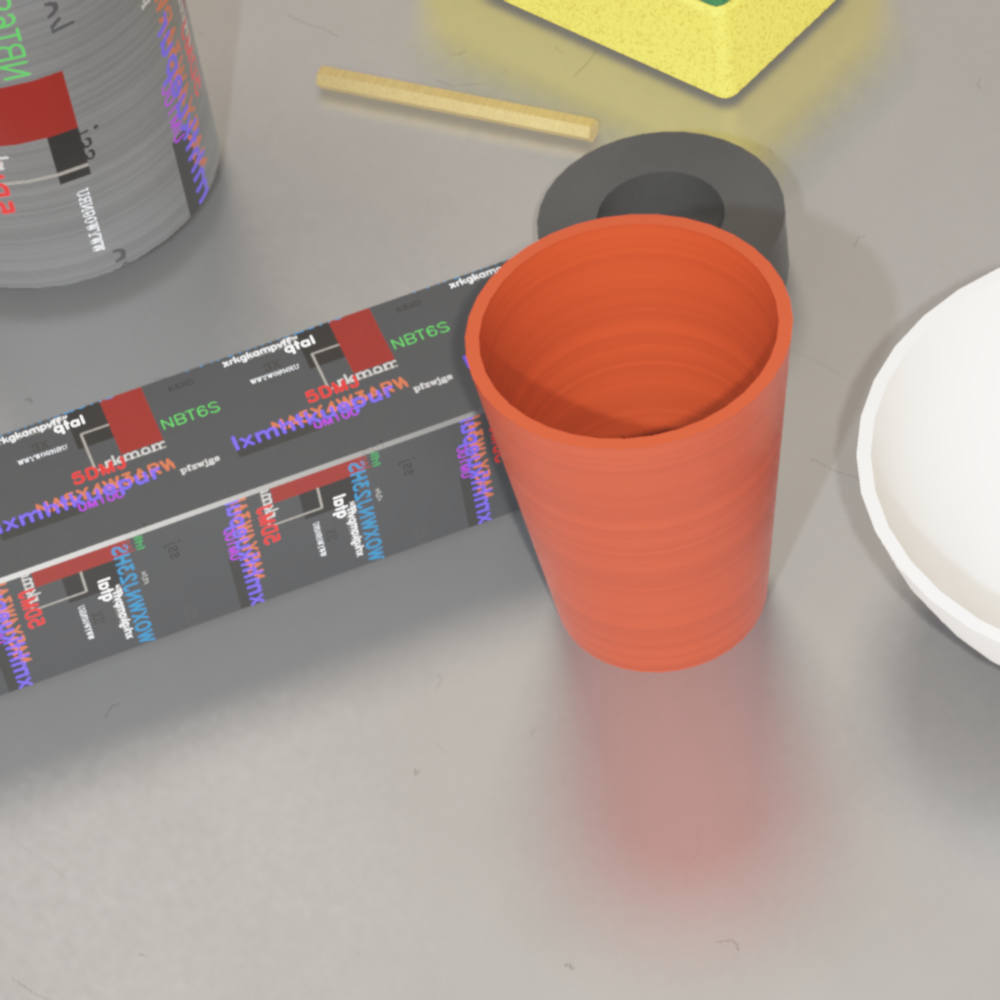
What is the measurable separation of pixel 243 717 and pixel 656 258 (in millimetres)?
142

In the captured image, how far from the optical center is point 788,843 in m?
0.755

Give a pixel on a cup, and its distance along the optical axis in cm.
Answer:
(635,366), 79.1 cm

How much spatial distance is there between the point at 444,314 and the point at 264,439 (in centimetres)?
5.5

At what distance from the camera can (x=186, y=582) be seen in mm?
805

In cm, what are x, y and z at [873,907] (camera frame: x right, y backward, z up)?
(8.0, -74.2, -8.7)

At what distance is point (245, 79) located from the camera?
0.947 m

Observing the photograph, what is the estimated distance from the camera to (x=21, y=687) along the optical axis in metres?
0.810

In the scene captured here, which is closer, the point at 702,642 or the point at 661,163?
the point at 702,642

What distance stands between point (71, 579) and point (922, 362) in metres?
0.200

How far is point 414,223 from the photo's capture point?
2.955ft

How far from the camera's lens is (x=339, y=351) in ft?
2.688

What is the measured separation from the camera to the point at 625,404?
798 mm

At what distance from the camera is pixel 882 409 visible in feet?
2.557

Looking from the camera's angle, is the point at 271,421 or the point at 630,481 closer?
the point at 630,481

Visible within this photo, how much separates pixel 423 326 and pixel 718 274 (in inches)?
3.44

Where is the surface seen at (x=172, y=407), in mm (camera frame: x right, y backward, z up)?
(-77, -813, 22)

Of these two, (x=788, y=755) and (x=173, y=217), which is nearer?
(x=788, y=755)
